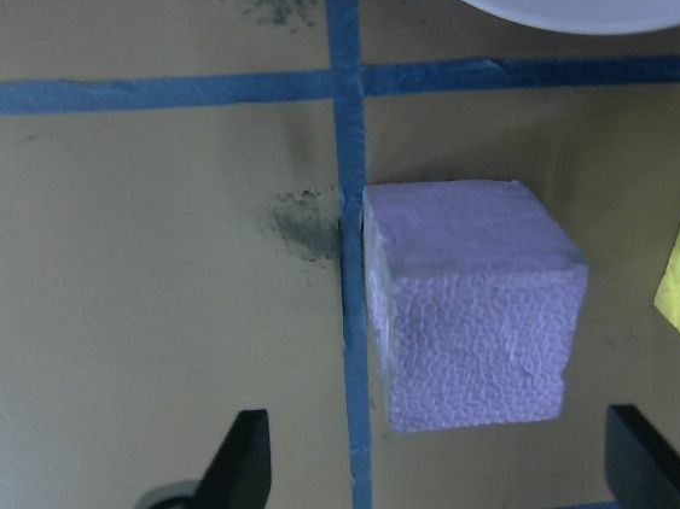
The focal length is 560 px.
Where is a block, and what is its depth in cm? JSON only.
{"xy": [476, 279], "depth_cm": 15.2}
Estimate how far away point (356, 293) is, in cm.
22.5
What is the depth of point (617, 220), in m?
0.222
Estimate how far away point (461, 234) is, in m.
0.170
